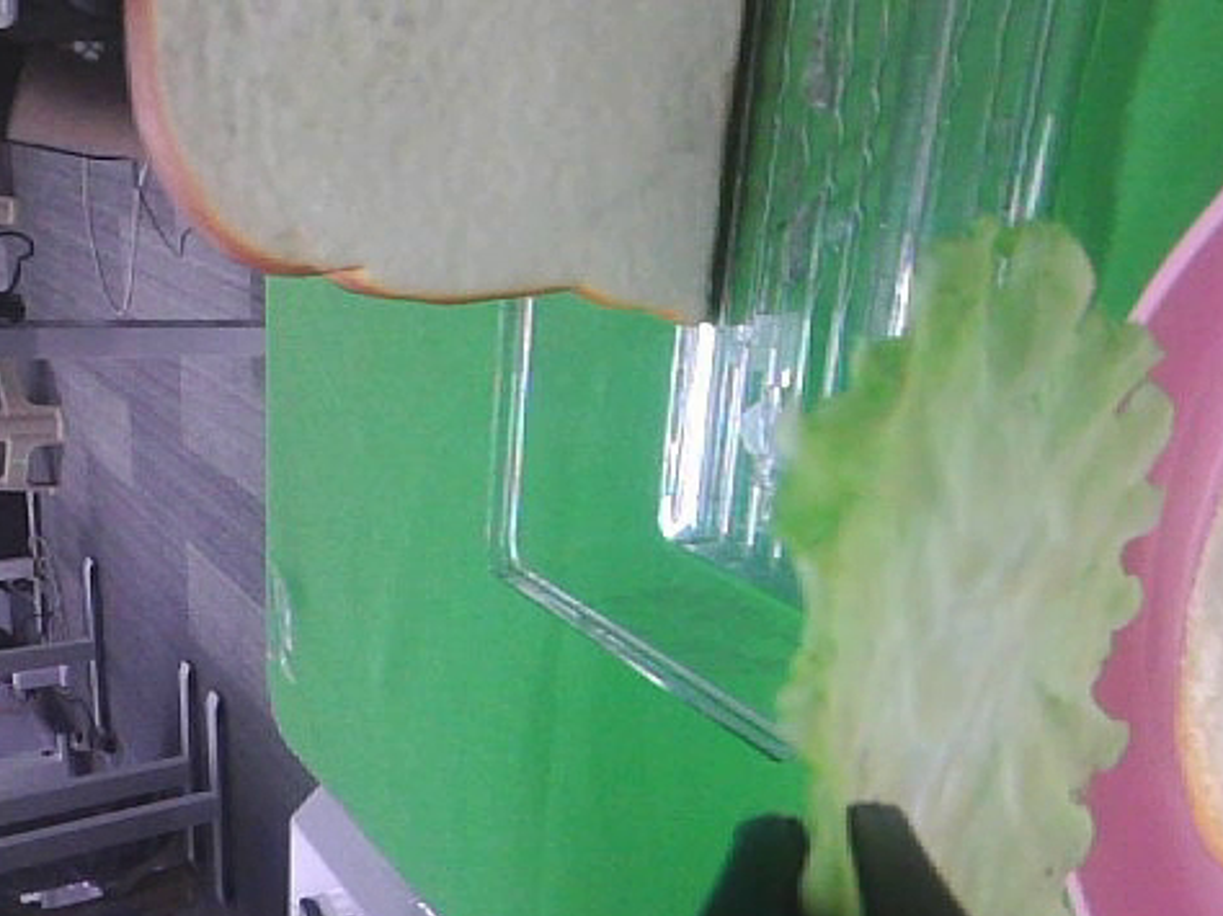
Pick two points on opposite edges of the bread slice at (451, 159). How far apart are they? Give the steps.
Real span: about 12.5 cm
Opposite edges: (153, 159), (721, 159)
Span in pixels = 721 - 153 = 568 px
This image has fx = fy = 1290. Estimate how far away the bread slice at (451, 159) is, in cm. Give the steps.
Depth = focal length * real span / span in pixels = 1290 * 12.5 / 568 = 28.4 cm
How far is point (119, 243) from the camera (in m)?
2.865
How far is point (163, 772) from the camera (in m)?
2.933
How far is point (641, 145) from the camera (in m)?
0.301
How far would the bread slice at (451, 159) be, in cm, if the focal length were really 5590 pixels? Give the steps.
Depth = focal length * real span / span in pixels = 5590 * 12.5 / 568 = 123.0 cm
